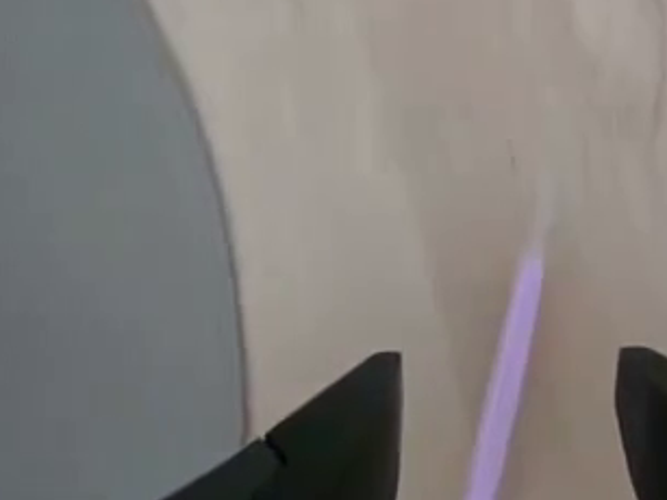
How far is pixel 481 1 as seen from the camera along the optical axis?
0.163 m

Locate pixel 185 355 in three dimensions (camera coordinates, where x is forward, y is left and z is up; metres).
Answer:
(0.169, 0.033, -0.025)

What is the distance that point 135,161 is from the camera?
17.6 cm

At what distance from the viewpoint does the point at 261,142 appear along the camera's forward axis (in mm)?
171

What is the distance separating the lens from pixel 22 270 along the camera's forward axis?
0.180m

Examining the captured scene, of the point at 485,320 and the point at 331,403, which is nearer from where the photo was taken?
the point at 331,403

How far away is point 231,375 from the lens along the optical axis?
0.547 ft

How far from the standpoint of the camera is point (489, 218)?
15.8 cm

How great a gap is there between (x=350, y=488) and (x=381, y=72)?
0.116 meters

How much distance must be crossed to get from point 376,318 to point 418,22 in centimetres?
7.0

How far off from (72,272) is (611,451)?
13.2 cm

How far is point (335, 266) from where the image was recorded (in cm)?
16.4

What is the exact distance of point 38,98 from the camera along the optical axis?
0.183m

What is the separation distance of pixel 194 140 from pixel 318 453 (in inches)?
4.62

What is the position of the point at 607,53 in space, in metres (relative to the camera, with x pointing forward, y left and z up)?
(0.155, -0.063, 0.046)

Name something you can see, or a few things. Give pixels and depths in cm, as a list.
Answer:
- straw [494,414]: 15.3 cm

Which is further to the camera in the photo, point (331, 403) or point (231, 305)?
point (231, 305)
